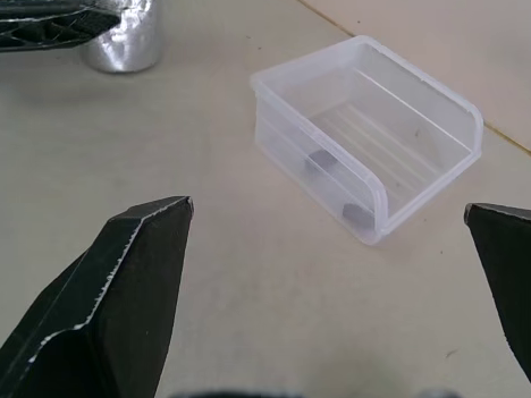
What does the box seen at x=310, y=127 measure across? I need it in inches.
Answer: Looks like 4.3 in.
